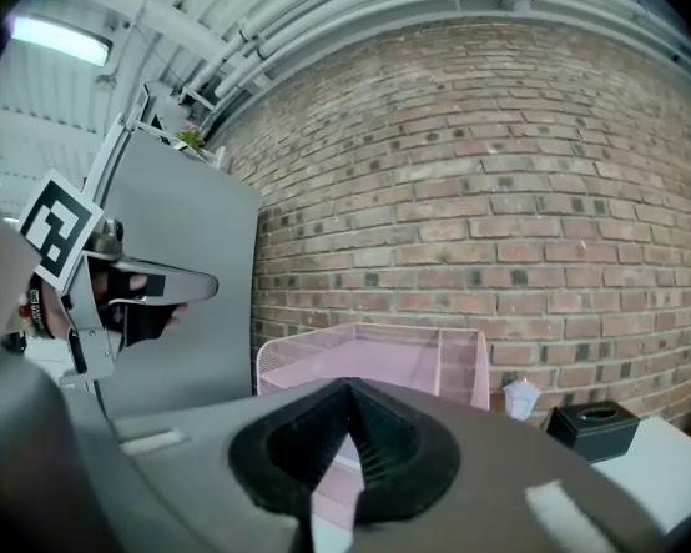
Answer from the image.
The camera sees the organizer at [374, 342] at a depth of 48.3cm.
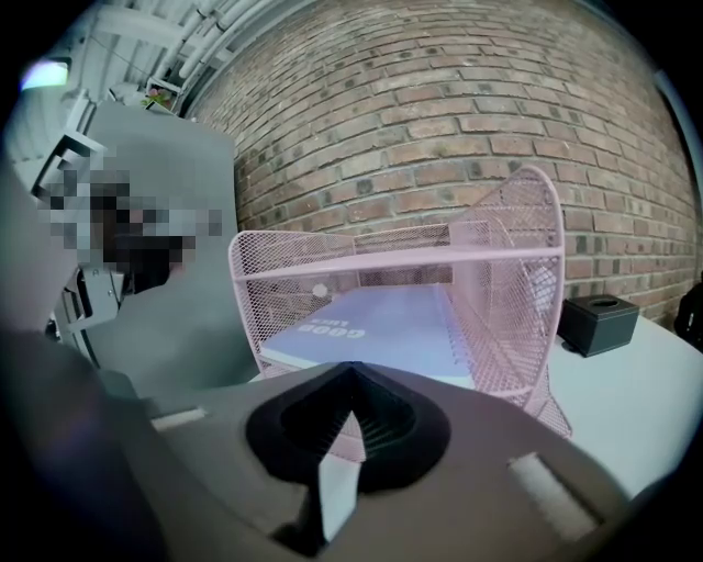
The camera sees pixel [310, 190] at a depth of 43.3cm.
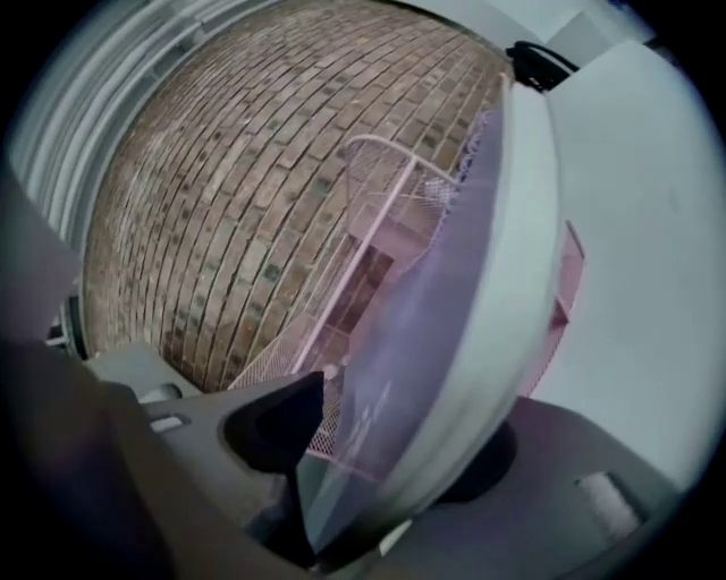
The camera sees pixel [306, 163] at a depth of 37.2cm.
